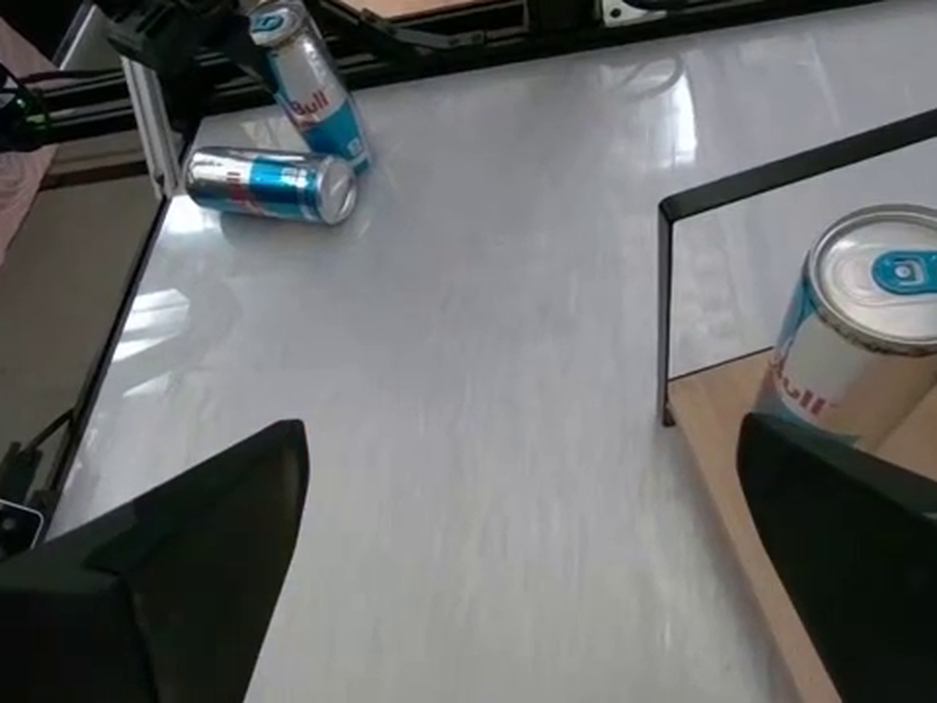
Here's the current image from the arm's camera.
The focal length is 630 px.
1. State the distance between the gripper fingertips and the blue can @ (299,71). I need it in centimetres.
The blue can @ (299,71) is 41 cm away.
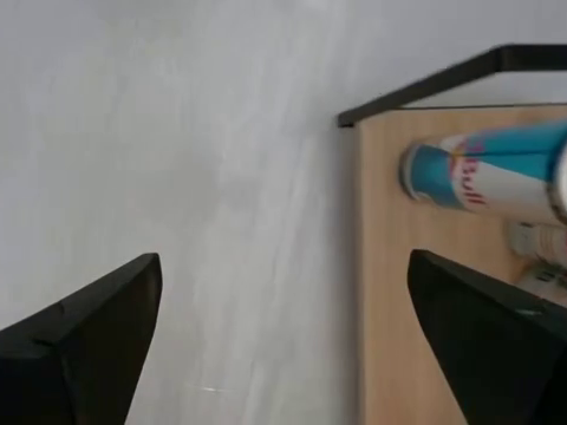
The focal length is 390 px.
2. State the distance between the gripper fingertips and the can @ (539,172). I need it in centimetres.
The can @ (539,172) is 14 cm away.
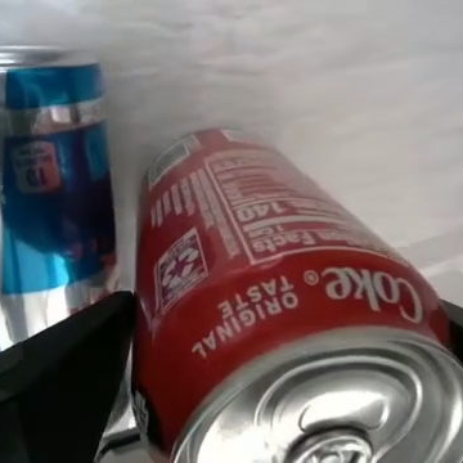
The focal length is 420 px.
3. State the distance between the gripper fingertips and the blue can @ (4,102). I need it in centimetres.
The blue can @ (4,102) is 8 cm away.
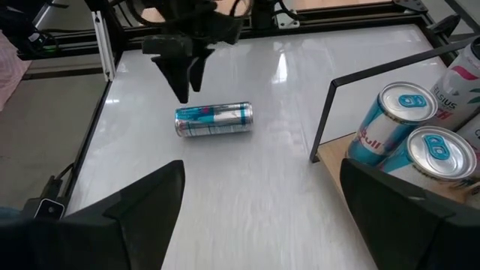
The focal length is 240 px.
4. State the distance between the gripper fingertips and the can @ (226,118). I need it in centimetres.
The can @ (226,118) is 31 cm away.
